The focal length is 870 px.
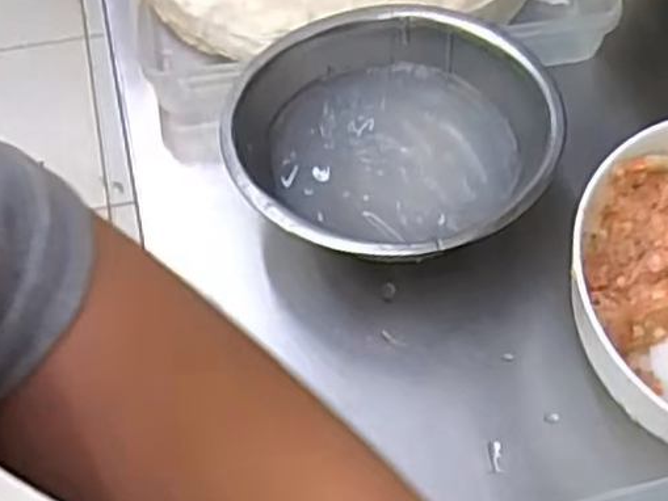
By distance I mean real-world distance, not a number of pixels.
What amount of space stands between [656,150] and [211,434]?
0.277m

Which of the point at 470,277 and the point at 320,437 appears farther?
the point at 470,277

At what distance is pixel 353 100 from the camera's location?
1.669 ft

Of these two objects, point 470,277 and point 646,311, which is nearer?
point 646,311

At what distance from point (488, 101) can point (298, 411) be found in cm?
26.5

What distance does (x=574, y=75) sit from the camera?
1.906 ft

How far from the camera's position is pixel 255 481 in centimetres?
29.3

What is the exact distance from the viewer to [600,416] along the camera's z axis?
43.6 centimetres

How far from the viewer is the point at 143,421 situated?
0.280 meters

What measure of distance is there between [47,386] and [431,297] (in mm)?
253

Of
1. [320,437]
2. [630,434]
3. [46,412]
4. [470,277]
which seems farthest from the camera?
[470,277]

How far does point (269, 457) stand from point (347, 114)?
0.257m

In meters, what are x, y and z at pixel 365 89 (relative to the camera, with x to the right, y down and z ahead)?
(0.019, -0.095, 0.514)

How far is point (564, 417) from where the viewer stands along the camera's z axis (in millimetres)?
438

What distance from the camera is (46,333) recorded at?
267mm

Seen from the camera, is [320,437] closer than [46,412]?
No

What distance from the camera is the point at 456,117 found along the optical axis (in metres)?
0.500

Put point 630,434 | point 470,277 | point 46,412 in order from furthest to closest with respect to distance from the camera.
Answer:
point 470,277
point 630,434
point 46,412

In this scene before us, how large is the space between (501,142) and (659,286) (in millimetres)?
118

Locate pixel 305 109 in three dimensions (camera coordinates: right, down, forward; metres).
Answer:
(-0.016, -0.082, 0.509)

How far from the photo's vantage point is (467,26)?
1.612ft

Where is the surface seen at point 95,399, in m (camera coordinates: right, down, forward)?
(-0.072, 0.046, 0.275)
